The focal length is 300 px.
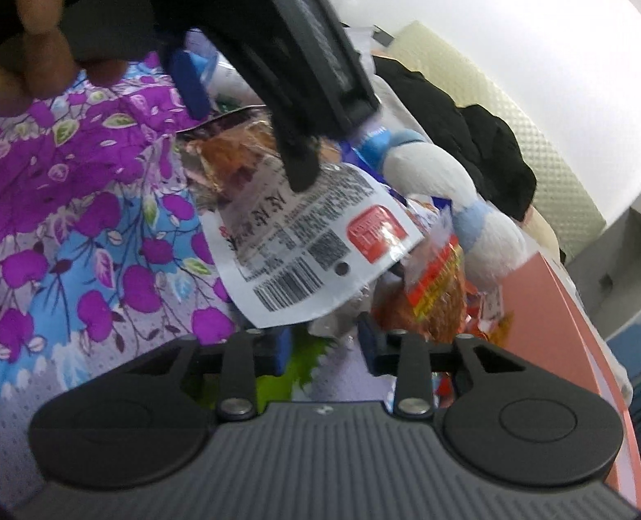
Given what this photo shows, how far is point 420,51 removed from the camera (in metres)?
1.44

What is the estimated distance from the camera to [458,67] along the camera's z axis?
1.39 meters

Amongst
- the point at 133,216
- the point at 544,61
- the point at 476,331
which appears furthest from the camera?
the point at 544,61

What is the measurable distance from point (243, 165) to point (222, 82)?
0.17 metres

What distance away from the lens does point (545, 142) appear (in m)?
1.35

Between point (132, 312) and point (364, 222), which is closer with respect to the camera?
point (132, 312)

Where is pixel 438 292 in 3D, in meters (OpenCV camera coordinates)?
(0.082, 0.023, 0.200)

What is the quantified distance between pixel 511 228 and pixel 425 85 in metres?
0.50

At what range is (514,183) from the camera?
71.3 cm

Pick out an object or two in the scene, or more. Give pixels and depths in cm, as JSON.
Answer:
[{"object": "blue-and-white plush toy", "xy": [464, 206], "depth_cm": 32.9}, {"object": "open salmon box", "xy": [566, 320], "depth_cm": 14.5}, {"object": "white printed packet", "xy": [313, 247], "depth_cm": 16.5}]

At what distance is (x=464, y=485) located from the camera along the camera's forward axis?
34mm

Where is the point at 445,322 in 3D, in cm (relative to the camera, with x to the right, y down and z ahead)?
(9.3, 4.7, 21.0)

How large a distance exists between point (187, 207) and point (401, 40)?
6.395 ft

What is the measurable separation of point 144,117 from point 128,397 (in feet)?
0.69

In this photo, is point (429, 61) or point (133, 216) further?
point (429, 61)

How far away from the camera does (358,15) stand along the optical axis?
5.082ft

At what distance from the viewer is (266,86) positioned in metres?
0.09

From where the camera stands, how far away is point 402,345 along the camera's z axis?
0.288ft
